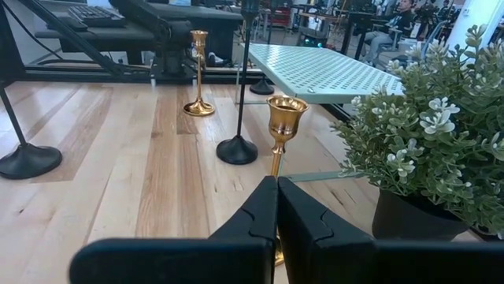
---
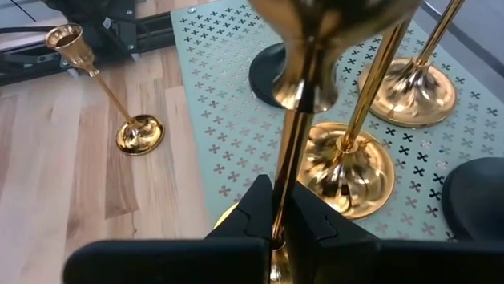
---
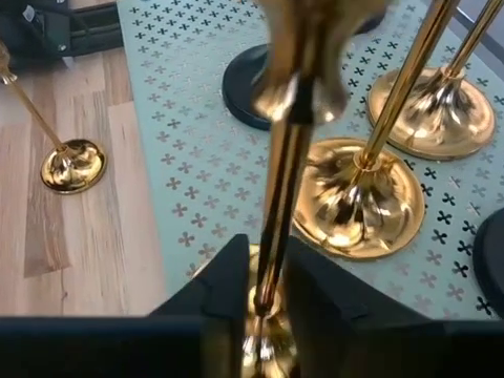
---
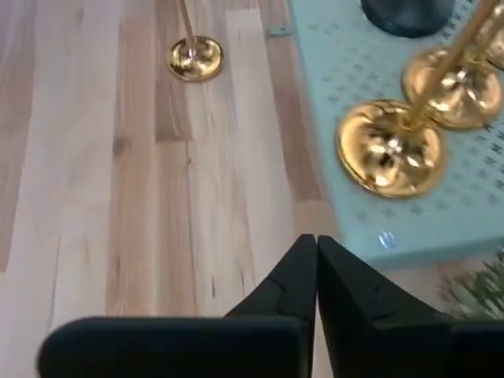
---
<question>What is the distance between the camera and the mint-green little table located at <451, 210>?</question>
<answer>Maybe 0.183m.</answer>
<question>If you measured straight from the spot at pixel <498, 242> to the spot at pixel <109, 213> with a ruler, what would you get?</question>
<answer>About 0.319m apart.</answer>
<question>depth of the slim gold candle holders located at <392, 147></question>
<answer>0.183m from the camera.</answer>
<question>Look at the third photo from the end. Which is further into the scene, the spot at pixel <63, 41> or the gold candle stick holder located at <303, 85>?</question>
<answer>The spot at pixel <63, 41> is further away.</answer>
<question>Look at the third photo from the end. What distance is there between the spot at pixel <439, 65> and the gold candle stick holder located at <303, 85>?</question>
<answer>Around 0.202m, point to point.</answer>
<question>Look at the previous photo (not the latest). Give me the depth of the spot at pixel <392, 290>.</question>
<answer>It's 0.146m away.</answer>
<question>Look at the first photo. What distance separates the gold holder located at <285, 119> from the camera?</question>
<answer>About 0.195m.</answer>
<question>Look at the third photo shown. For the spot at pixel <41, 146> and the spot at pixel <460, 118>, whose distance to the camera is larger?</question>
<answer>The spot at pixel <41, 146>, I'd say.</answer>
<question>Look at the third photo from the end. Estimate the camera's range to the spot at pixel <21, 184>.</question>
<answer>The camera is 0.333m from the spot at pixel <21, 184>.</answer>
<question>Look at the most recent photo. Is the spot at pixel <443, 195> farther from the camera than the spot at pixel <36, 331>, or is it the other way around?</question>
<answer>The spot at pixel <36, 331> is further away.</answer>
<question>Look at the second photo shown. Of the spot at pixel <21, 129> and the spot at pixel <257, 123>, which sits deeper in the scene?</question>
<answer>It would be the spot at pixel <21, 129>.</answer>
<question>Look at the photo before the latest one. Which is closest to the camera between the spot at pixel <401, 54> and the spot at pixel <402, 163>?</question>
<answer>Should be the spot at pixel <402, 163>.</answer>
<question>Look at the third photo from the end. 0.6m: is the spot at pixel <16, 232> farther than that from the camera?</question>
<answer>No</answer>
